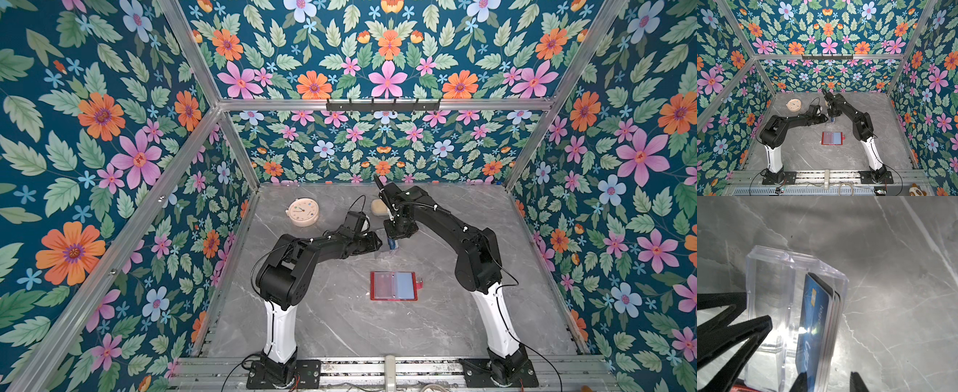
Q1. the move, not forward, that aims the claw at the credit cards @ (819, 331)? Answer in a sentence.
A1. The in-plane displacement between the gripper axis and the credit cards @ (819, 331) amounts to 3 mm left and 23 mm up.

